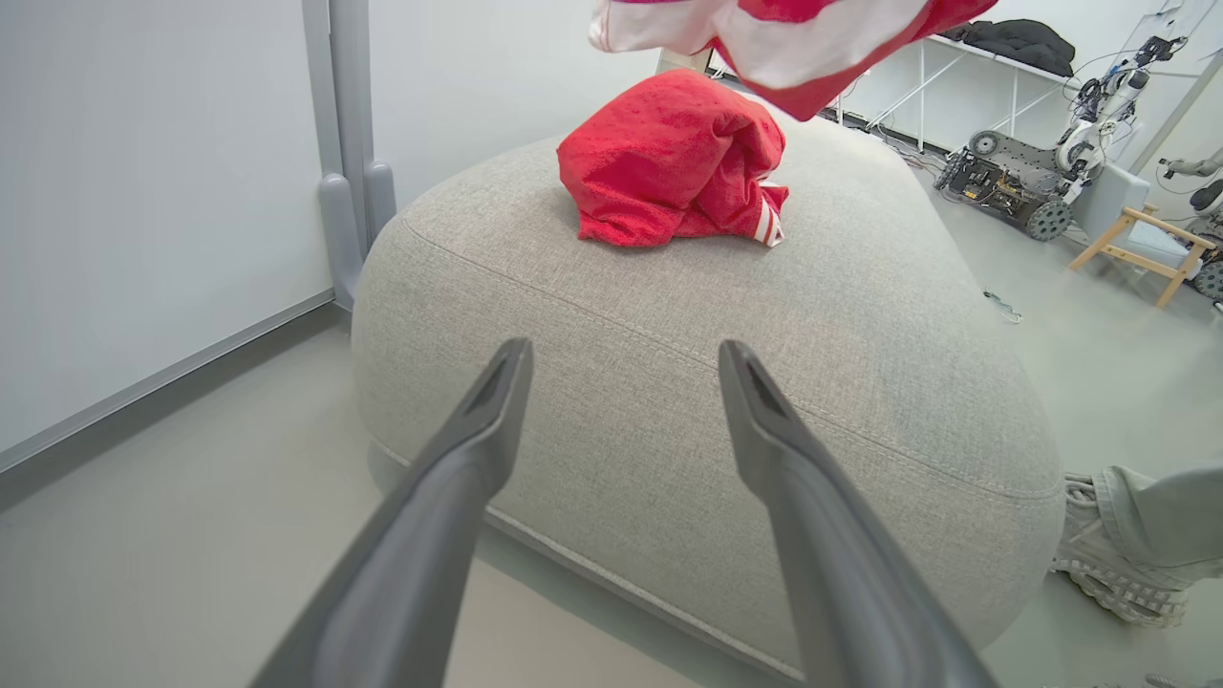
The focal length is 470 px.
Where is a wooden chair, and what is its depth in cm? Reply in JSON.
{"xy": [1138, 238], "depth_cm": 198.2}
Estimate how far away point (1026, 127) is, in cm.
257.6
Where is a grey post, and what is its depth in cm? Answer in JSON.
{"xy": [344, 191], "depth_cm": 56.6}
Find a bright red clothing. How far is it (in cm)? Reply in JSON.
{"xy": [670, 162], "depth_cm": 30.5}
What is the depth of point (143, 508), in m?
0.427
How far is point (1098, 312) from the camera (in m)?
1.730
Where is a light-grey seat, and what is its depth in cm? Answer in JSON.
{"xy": [670, 334], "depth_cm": 30.1}
